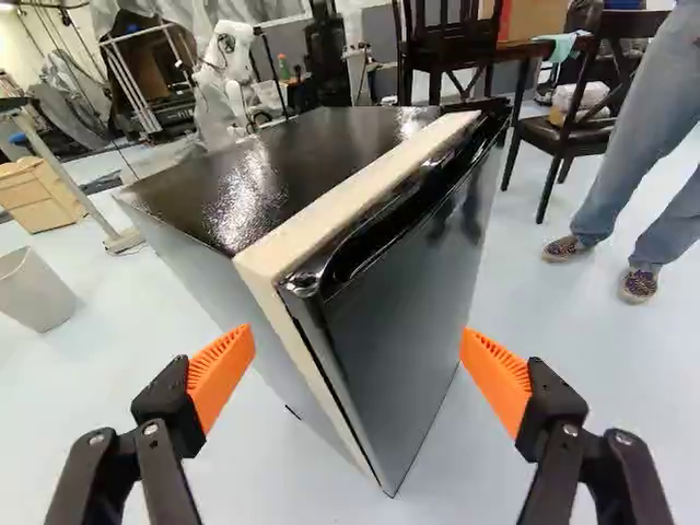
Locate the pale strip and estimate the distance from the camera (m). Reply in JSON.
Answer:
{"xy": [350, 197], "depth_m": 0.252}

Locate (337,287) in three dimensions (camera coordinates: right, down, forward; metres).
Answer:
(-0.018, 0.010, 0.192)

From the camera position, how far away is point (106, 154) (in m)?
4.830

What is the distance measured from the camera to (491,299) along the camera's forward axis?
1150mm

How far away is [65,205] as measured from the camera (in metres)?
2.381

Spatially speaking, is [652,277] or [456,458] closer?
[456,458]

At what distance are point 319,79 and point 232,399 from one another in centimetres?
260.0

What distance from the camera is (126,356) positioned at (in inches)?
46.77

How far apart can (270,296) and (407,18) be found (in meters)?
2.577

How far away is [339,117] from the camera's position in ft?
1.702

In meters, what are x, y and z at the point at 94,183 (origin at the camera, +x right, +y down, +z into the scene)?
(-3.733, -1.266, 3.549)

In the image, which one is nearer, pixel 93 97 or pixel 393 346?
pixel 393 346

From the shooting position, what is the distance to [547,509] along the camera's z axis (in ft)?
0.252

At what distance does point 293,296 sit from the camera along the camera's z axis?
0.182m

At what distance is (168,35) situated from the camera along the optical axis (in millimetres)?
3440

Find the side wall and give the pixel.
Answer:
(268, 339)

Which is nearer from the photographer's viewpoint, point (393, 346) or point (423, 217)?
point (423, 217)

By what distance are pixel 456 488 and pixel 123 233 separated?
2.628 metres

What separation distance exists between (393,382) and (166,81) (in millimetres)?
5897
